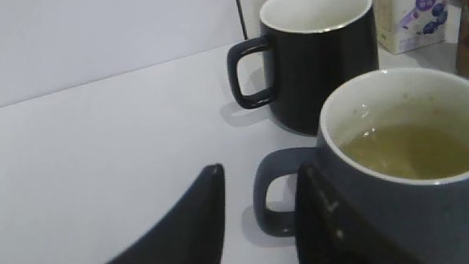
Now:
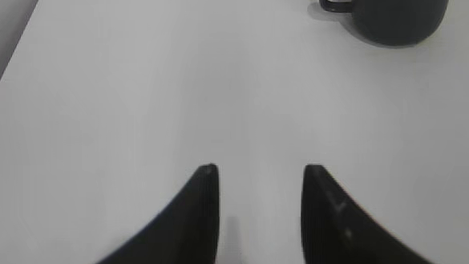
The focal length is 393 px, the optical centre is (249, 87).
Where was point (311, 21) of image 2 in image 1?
[250, 251]
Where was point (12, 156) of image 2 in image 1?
out of view
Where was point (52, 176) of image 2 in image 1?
out of view
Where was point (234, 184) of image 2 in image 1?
out of view
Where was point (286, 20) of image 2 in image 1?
hidden
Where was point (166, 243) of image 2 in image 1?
on the gripper
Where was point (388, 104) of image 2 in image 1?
out of view
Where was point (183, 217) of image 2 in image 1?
on the gripper
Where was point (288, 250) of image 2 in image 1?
out of view
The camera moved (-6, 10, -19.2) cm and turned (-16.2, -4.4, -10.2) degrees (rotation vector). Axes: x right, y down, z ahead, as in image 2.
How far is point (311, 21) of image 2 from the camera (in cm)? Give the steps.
Same point in image 1: (250, 251)
Lens distortion: small
Corrected for the turn = (250, 251) rotated by (16.2, 4.4, 10.2) degrees = (262, 132)
Parallax in y = 132 - 21 = 111 px
Pixels from centre = 132 - 87 = 45 px
Depth = (focal length * move down - pixels from centre * move ahead) / parallax = (393 * 10 - 45 * (-19.2)) / 111 = (3930 - (-864)) / 111 = 4794 / 111 = 43.2 cm
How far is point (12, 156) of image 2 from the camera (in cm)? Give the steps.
Same point in image 1: out of view, so can't triangulate
Estimated depth: about 35.1 cm
